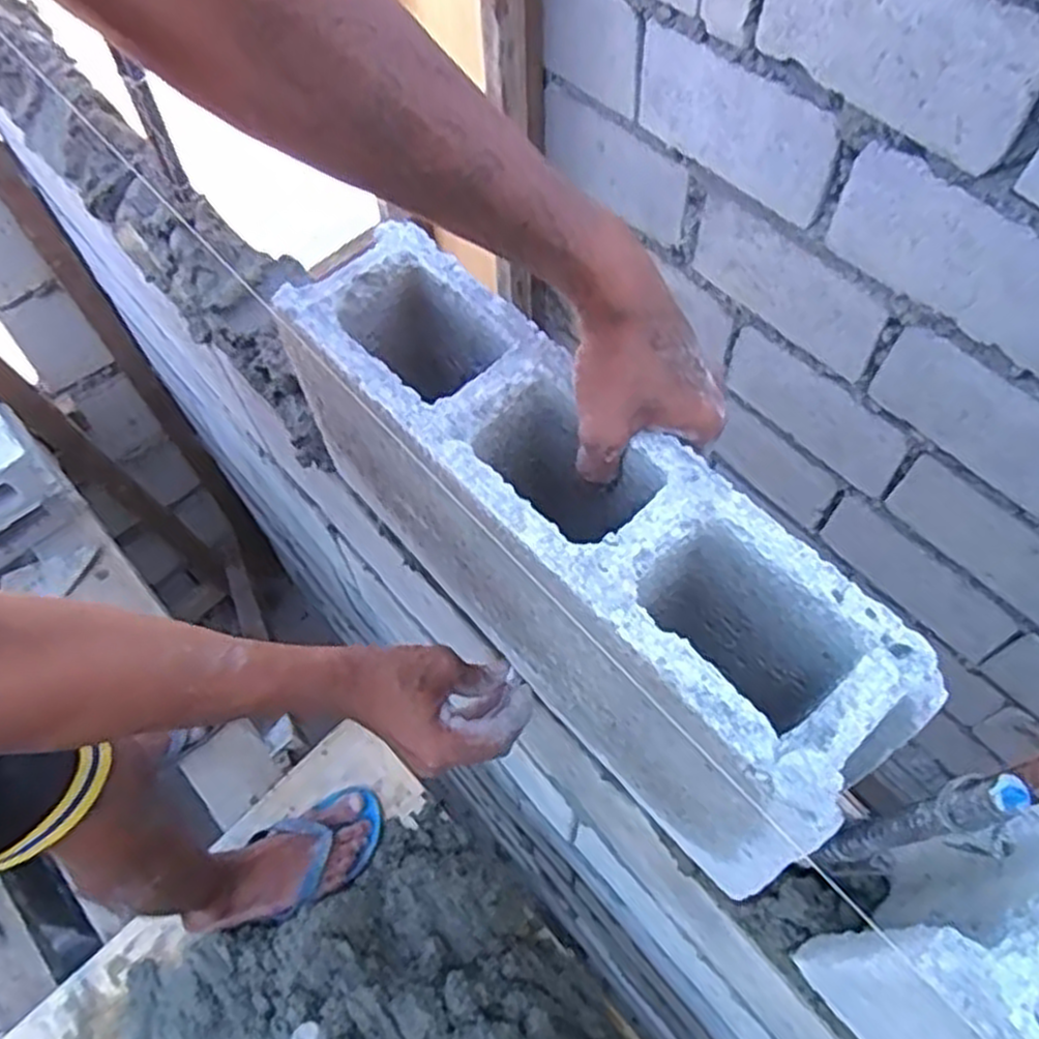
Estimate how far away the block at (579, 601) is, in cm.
46.5
